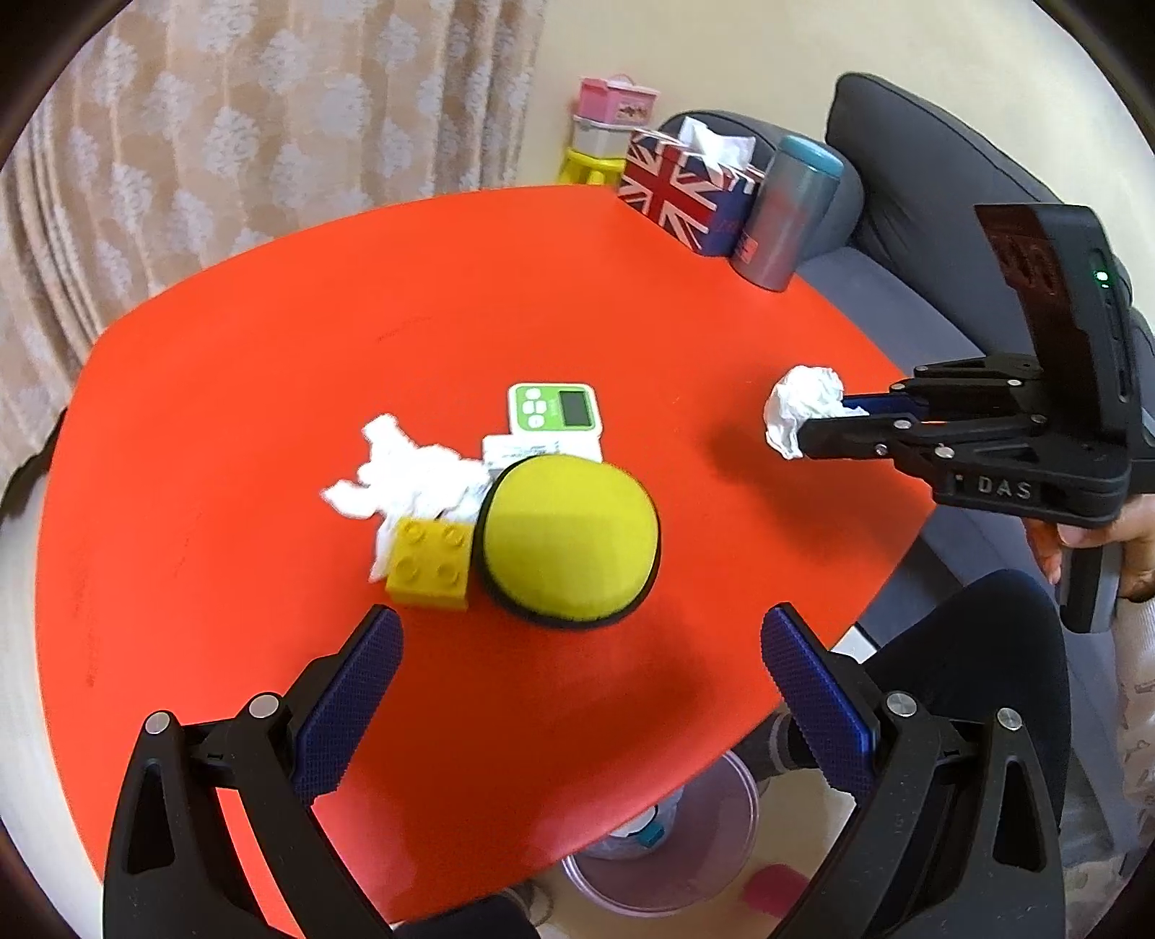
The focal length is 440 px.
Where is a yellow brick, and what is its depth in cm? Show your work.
Location: (430, 566)
Endpoints: (425, 607), (431, 520)
Size in the image = √((431 − 425)² + (607 − 520)²) = 87 px
Physical size ≈ 3.5 cm
Distance = focal length × physical size / size in the image = 440 × 3.5 / 87 = 17.7 cm
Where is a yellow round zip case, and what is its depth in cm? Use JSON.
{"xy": [570, 548], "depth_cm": 16.9}
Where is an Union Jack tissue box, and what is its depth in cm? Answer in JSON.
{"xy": [679, 195], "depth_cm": 37.6}
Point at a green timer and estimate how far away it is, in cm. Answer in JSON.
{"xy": [554, 410], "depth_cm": 23.3}
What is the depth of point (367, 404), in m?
0.223
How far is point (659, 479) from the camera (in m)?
0.228
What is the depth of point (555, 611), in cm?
15.8
